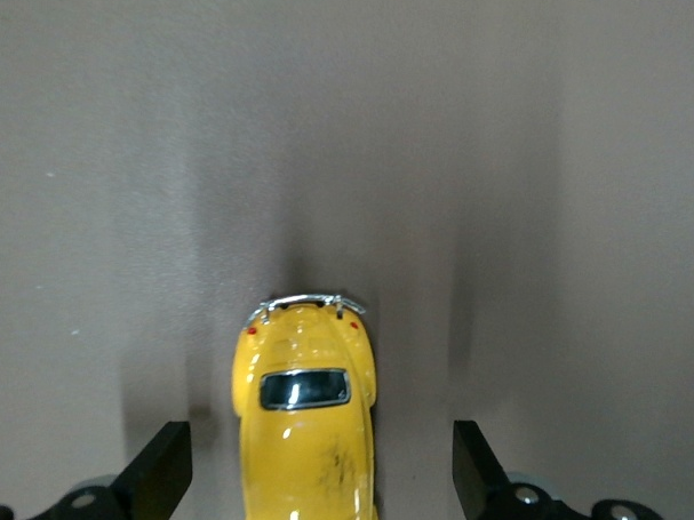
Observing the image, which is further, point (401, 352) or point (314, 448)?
point (401, 352)

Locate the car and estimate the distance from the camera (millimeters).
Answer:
(305, 429), 124 millimeters

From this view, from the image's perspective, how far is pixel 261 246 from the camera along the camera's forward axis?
0.155 metres

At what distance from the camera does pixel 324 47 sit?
15.3cm

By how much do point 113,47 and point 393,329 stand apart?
0.444 ft

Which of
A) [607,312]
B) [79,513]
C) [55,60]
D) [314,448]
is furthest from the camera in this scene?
[607,312]

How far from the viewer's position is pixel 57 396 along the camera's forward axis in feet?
0.496

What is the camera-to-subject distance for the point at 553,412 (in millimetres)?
170

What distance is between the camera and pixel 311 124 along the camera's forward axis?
15.4 cm

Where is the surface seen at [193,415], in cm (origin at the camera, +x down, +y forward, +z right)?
(5.5, 15.6, -5.4)

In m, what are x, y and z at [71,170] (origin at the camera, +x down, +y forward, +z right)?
(-0.030, 0.148, -0.092)

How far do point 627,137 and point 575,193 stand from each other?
0.030 meters

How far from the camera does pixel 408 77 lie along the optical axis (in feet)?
0.514

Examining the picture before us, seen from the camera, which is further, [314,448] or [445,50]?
[445,50]

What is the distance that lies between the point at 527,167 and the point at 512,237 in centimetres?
2.6

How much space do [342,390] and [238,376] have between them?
0.107ft

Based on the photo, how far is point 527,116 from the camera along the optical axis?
0.162 m

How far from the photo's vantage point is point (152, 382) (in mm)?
154
